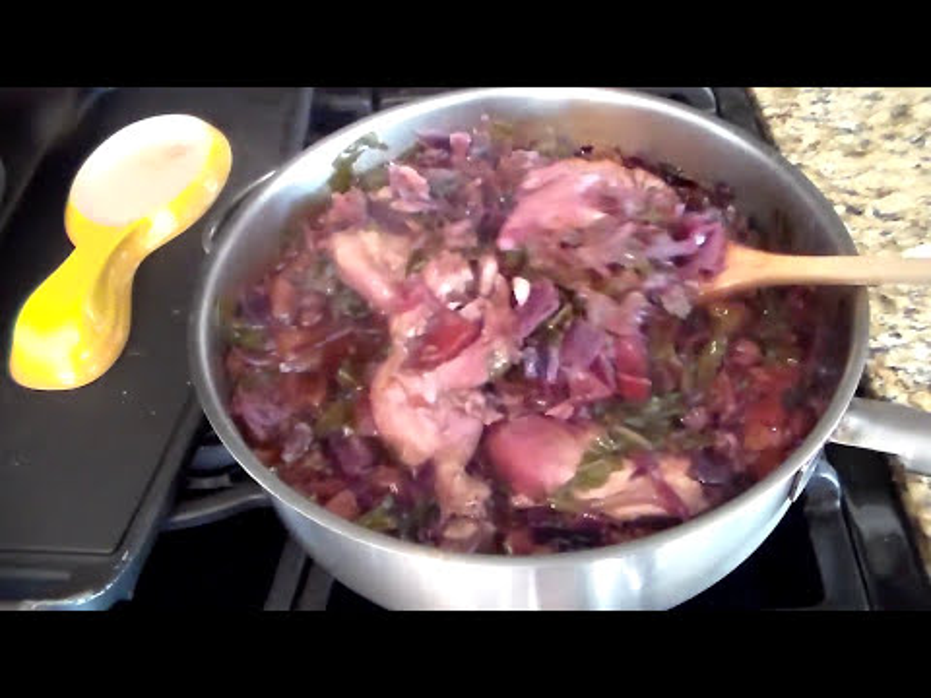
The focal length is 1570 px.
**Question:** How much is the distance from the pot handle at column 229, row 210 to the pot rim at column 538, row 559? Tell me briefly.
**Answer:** It comes to 32 cm.

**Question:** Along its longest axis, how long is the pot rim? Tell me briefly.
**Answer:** Estimated 31 cm.

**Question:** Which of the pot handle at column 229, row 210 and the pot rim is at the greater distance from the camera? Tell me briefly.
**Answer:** The pot handle is farther.

